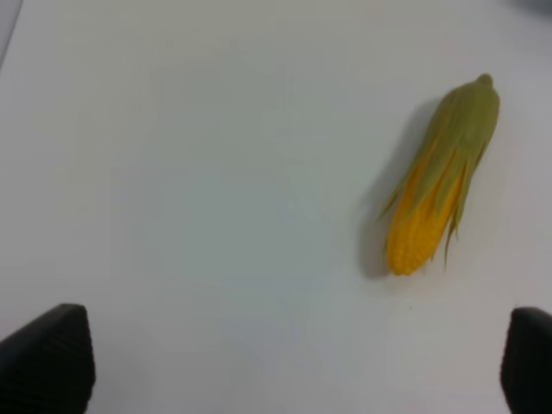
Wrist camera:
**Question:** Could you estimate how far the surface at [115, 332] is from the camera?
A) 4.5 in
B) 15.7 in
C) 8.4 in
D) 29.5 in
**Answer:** B

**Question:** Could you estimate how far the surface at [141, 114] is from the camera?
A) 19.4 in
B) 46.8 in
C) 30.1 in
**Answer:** A

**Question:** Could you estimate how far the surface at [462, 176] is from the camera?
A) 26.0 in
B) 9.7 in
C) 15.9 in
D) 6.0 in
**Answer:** C

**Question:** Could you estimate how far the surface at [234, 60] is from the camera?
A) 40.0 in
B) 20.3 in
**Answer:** B

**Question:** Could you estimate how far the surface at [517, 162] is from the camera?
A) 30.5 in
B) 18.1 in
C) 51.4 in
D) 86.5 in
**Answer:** B

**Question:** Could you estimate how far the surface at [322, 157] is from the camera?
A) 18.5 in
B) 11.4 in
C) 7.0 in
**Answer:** A

